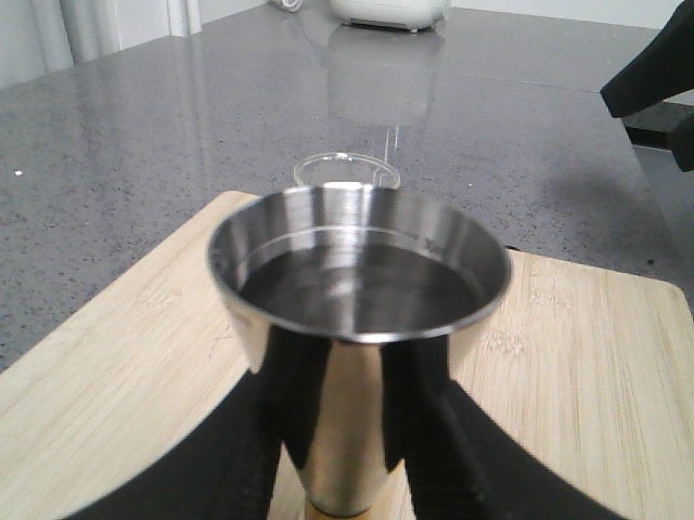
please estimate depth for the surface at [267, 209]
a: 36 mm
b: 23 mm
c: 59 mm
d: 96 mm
d: 96 mm
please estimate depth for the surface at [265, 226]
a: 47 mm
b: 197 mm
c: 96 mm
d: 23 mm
c: 96 mm
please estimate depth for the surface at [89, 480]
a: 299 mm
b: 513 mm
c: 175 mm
c: 175 mm
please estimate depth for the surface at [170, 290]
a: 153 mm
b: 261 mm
b: 261 mm
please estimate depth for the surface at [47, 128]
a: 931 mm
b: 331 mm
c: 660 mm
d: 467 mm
d: 467 mm
